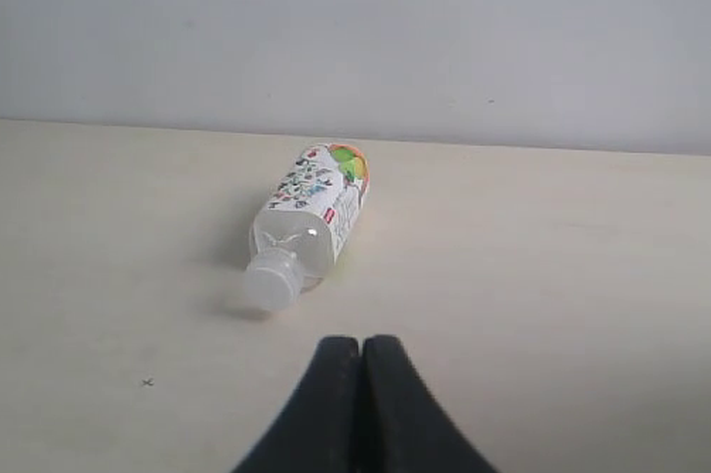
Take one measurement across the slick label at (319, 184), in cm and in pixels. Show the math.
Real span ~ 6.6 cm
Edge pixels: (293, 165), (358, 213)
Span in pixels = sqrt((358 - 293)**2 + (213 - 165)**2) = 81 px
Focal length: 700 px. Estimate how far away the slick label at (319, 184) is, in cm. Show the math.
Depth = focal length * real span / span in pixels = 700 * 6.6 / 81 = 57.0 cm
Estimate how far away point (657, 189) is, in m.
0.605
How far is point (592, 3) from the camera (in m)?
0.622
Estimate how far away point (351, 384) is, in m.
0.097
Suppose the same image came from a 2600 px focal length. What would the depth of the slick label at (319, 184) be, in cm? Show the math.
Depth = focal length * real span / span in pixels = 2600 * 6.6 / 81 = 211.9 cm
